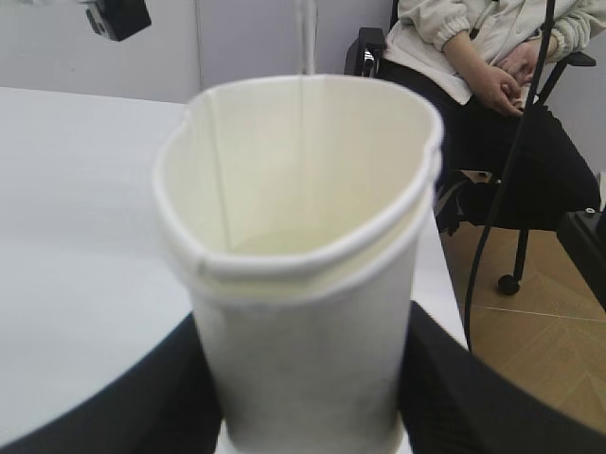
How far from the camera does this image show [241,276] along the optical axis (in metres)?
0.071

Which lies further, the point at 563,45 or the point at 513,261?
the point at 513,261

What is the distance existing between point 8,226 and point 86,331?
0.144m

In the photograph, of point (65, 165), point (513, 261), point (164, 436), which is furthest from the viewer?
point (513, 261)

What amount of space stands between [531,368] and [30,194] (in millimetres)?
1123

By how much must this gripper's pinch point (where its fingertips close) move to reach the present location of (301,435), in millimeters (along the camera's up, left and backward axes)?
(-13, 3, 28)

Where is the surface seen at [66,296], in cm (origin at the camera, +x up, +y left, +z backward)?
(-5.6, 15.7, -31.1)

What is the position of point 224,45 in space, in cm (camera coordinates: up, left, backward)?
(53.1, 25.1, -149.8)

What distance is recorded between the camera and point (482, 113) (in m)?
1.133

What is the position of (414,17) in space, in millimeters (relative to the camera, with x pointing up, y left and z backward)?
(491, -280, -1185)

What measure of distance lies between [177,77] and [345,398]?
135.6 cm

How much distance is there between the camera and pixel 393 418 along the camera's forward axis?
107 millimetres

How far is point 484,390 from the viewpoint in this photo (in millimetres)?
77

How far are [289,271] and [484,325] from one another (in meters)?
1.283

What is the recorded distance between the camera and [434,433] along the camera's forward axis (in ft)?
0.281

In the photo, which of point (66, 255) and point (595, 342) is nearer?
point (66, 255)

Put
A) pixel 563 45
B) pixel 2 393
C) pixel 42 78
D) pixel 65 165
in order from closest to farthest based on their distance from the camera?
pixel 2 393 < pixel 65 165 < pixel 42 78 < pixel 563 45

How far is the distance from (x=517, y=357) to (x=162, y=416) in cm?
124.3

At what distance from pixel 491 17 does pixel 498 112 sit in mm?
238

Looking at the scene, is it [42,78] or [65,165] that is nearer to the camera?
[65,165]

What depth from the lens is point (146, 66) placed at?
1.114m

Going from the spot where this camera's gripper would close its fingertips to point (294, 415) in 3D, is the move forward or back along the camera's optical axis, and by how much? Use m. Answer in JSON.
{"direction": "back", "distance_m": 0.031}

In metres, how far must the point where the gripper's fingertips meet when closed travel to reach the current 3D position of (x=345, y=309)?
0.046

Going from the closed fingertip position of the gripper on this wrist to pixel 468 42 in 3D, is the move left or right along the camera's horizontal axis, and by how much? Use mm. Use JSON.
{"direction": "right", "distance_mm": 392}

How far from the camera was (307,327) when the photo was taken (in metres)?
0.076

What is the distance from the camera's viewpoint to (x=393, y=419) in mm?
107

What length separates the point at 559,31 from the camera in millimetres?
1085
